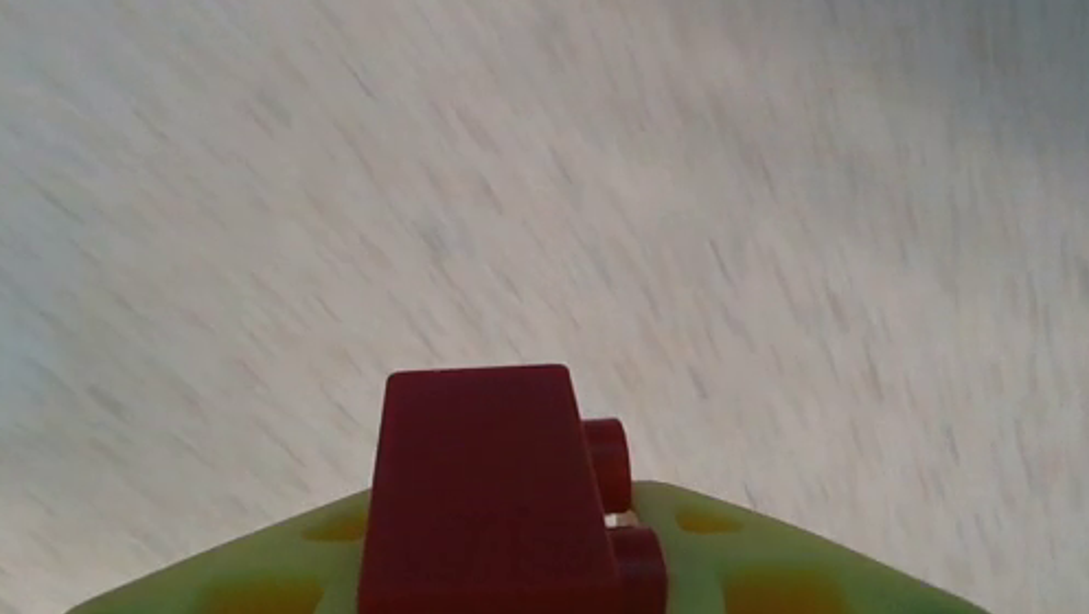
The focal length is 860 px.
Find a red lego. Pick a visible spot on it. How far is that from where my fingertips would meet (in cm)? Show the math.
Where the fingertips would meet: pixel (515, 529), depth ≈ 9.3 cm
Red lego: pixel (511, 612), depth ≈ 6.4 cm
Forward = object depth - fingertip depth = 6.4 - 9.3 = -2.9 cm
Right of the fingertips ≈ -0.1 cm
Down from the fingertips ≈ -0.5 cm
Distance = sqrt(forward^2 + right^2 + down^2) = sqrt((-2.9)^2 + (-0.1)^2 + (-0.5)^2) = 2.9 cm
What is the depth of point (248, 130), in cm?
25.8
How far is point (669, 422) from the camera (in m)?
0.230
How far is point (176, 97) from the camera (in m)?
0.264
